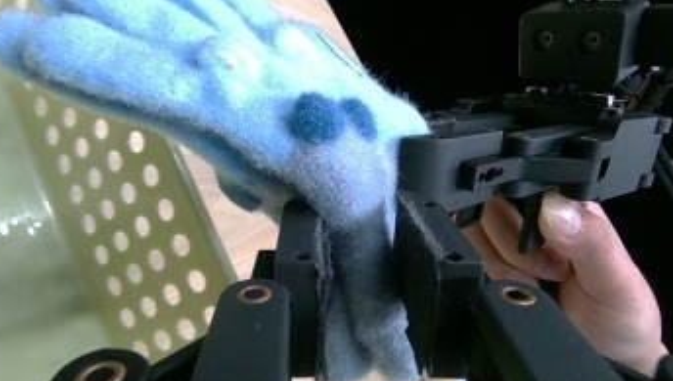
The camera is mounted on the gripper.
**Question:** Farther one, pixel (613, 55) or the cuff at (362, 251)? Tell me briefly.
**Answer:** Looking at pixel (613, 55) and the cuff at (362, 251), the one further back is pixel (613, 55).

**Question:** Farther one, pixel (145, 4) or pixel (128, 227)? Tell me briefly.
**Answer:** Looking at pixel (145, 4) and pixel (128, 227), the one further back is pixel (128, 227).

**Question:** Farther one, pixel (368, 315) or pixel (89, 210)? Tell me briefly.
**Answer:** Looking at pixel (368, 315) and pixel (89, 210), the one further back is pixel (89, 210).

**Question:** Length of the straight line joining the cuff at (362, 251) and pixel (30, 284)? Answer in centimeters. Tell me briefly.
**Answer:** The straight-line distance between the cuff at (362, 251) and pixel (30, 284) is 16.1cm.

**Question:** Depth reading at pixel (548, 122)? Answer in centimeters. Tell me briefly.
**Answer:** From the lens, pixel (548, 122) is about 17.6cm away.

**Question:** Let me know the depth of pixel (30, 284). Answer in centimeters. Tell me briefly.
**Answer:** The range from the camera to pixel (30, 284) is 17.5cm.

**Question:** Calculate the distance from pixel (548, 122) to pixel (613, 55). Answer in centimeters. Tell me briefly.
**Answer:** Measured in 3D, the distance from pixel (548, 122) to pixel (613, 55) is 3.5cm.

